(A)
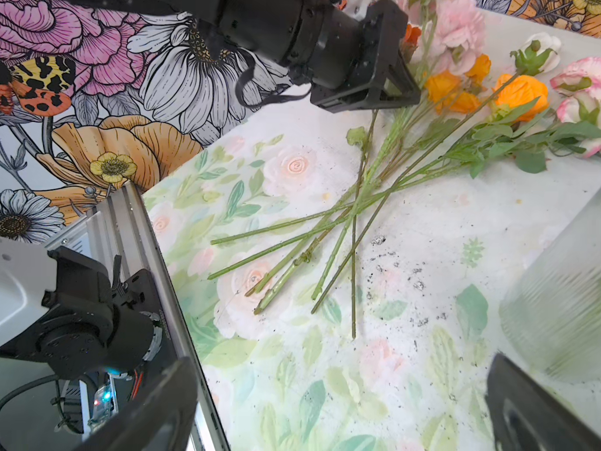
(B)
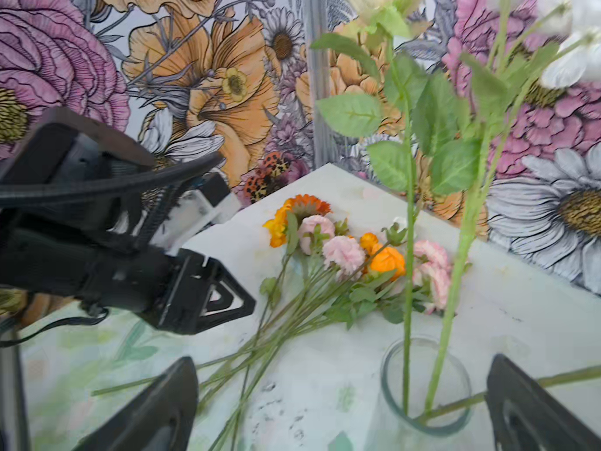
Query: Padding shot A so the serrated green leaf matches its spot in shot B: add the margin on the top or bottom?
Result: Bottom
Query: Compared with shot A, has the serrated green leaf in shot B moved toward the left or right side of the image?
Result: Left
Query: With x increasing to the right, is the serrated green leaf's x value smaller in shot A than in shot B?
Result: No
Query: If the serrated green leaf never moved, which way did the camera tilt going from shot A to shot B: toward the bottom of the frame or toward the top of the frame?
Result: Toward the bottom of the frame
